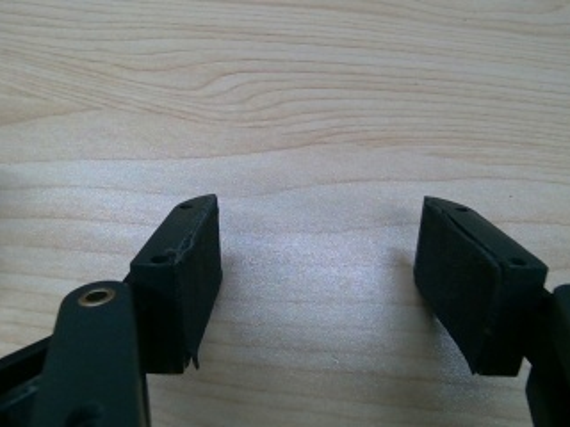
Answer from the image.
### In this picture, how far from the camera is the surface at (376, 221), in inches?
approximately 4.6 in

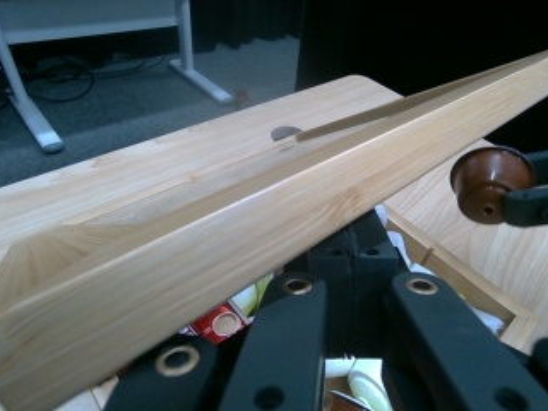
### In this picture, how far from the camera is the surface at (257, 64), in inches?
approximately 86.4 in

